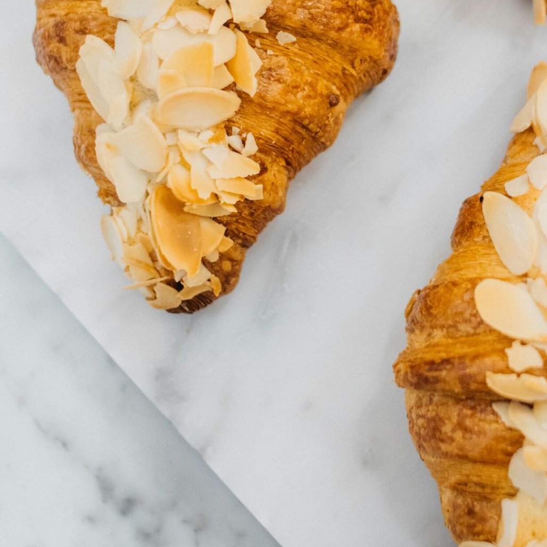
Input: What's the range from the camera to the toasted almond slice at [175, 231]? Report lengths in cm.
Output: 41.3cm
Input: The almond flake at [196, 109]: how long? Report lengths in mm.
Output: 21mm
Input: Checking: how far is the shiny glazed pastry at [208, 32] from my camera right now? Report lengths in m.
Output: 0.413m
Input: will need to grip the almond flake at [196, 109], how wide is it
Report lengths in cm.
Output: 1.0cm
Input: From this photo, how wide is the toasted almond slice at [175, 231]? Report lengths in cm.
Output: 1.2cm
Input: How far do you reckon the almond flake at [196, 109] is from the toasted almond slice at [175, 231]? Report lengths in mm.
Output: 31mm
